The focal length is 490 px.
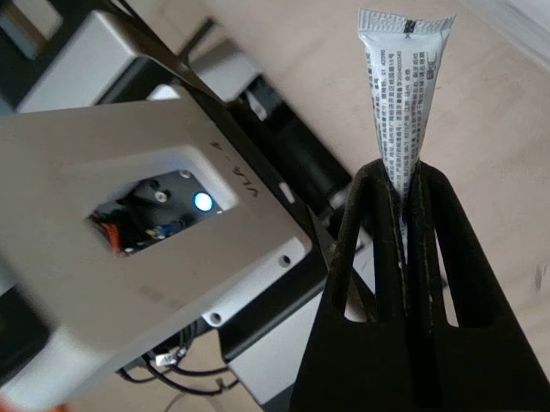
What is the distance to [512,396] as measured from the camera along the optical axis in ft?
0.221

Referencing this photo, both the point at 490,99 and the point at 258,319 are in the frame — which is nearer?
the point at 490,99

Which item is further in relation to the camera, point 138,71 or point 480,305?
point 138,71

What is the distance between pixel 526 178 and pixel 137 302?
198 mm

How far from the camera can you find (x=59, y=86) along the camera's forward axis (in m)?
0.487

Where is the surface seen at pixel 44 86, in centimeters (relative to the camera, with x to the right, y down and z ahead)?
(-21.3, -11.4, 49.5)

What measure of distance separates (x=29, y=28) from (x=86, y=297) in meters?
0.354

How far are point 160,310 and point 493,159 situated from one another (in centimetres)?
18.5

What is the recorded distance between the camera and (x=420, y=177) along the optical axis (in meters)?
0.109

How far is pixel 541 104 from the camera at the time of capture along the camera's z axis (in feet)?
0.602

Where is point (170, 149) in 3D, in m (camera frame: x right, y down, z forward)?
(-0.077, -0.044, 0.384)

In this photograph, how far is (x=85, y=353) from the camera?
231 mm

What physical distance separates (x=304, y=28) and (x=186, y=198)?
29.6cm

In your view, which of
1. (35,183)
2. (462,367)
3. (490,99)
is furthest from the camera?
(35,183)

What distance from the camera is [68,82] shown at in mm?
481

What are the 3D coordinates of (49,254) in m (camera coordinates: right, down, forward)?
(-0.103, 0.022, 0.247)

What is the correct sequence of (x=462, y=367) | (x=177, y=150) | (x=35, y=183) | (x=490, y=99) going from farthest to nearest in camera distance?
(x=177, y=150)
(x=35, y=183)
(x=490, y=99)
(x=462, y=367)

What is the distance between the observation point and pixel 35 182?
269mm

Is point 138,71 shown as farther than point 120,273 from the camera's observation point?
Yes

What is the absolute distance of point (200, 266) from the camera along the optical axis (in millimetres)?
318

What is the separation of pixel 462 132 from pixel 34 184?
212 millimetres

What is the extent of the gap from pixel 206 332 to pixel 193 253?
21.1cm

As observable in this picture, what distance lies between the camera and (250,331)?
471mm
